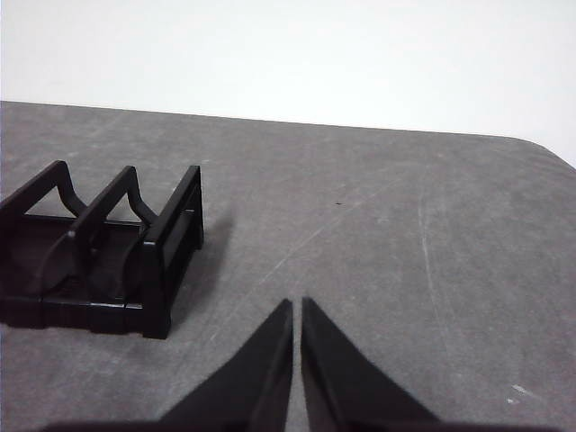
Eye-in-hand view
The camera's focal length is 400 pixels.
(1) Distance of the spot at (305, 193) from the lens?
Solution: ~478 millimeters
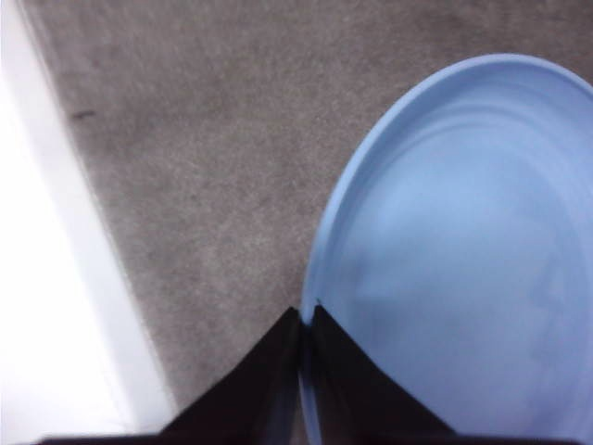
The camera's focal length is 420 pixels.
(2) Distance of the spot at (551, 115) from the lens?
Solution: ~166 millimeters
